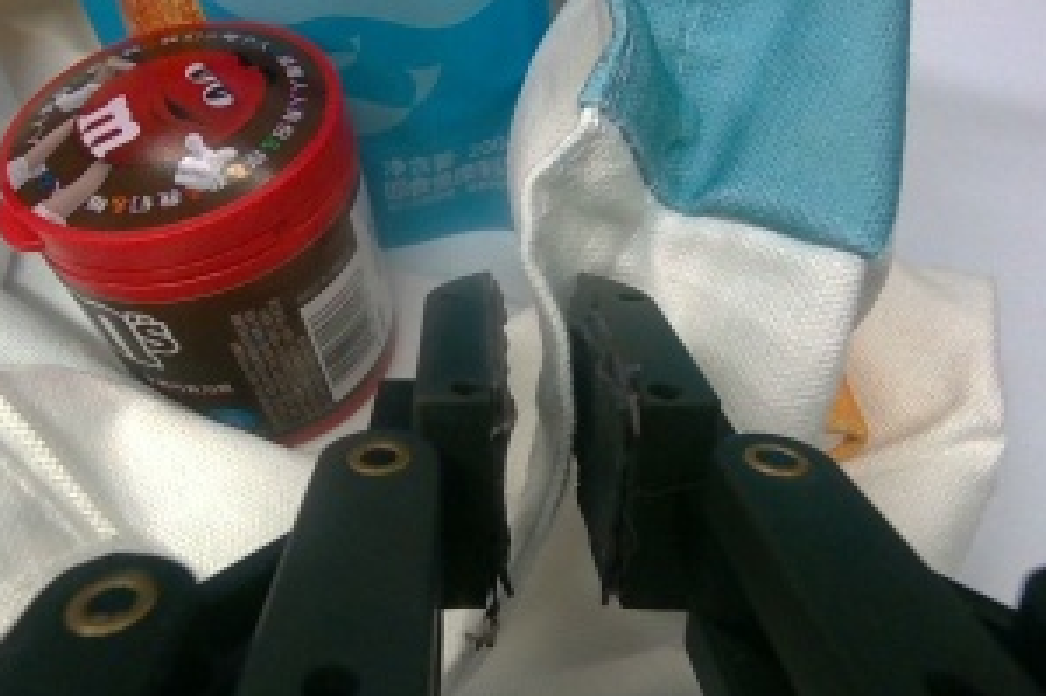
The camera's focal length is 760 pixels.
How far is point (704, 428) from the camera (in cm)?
7.5
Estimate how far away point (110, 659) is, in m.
0.051
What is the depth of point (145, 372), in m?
0.152
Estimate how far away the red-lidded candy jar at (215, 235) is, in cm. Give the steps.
Actual size ≈ 5.3 cm
Edge pixels: (55, 266), (354, 210)
Size in the image = √((354 - 55)² + (266 - 210)²) = 304 px
Distance = focal length · actual size / size in the image = 760 · 5.3 / 304 = 13.2 cm
